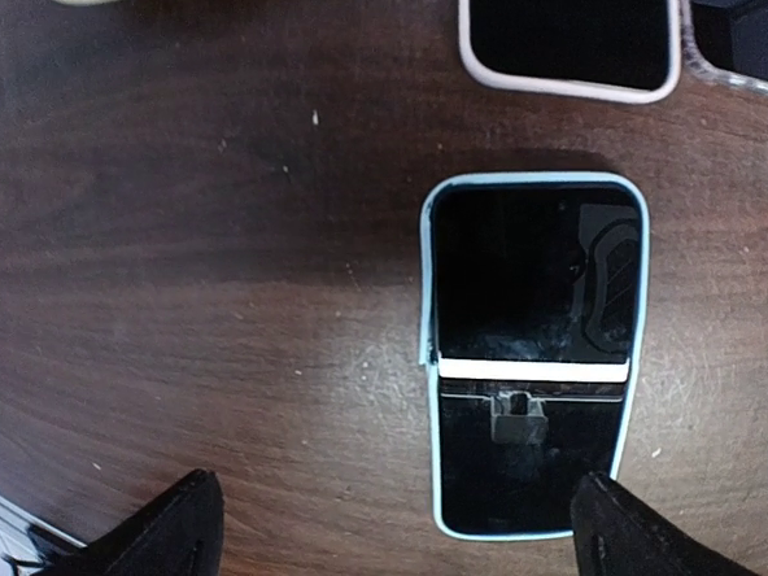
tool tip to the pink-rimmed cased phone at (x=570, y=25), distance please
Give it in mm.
149 mm

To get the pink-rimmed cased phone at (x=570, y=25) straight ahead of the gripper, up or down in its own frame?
up

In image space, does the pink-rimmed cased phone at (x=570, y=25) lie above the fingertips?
yes

